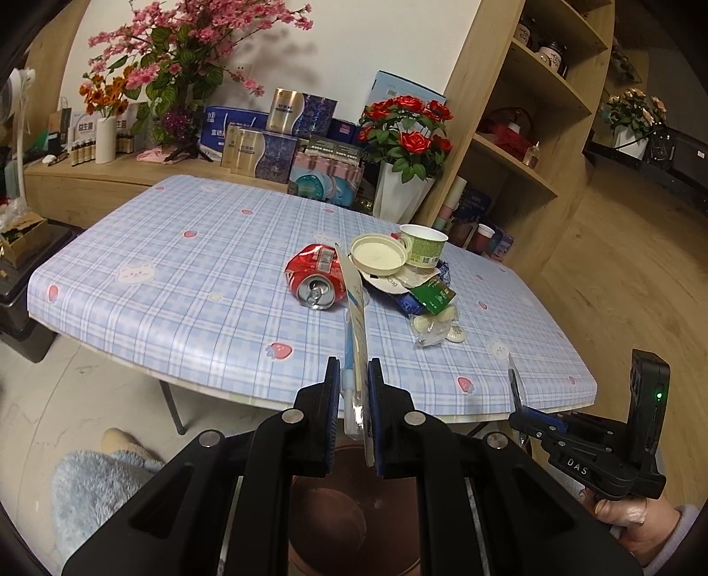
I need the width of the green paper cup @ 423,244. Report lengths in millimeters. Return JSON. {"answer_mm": 70}
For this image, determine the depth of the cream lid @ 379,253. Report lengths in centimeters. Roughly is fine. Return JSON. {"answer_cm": 45}
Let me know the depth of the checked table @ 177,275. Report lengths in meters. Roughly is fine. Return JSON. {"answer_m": 0.33}
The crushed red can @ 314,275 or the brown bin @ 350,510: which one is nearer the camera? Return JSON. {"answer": "crushed red can"}
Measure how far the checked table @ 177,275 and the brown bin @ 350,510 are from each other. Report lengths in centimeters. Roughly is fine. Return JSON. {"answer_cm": 60}
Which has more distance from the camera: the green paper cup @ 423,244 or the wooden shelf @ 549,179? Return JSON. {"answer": "wooden shelf"}
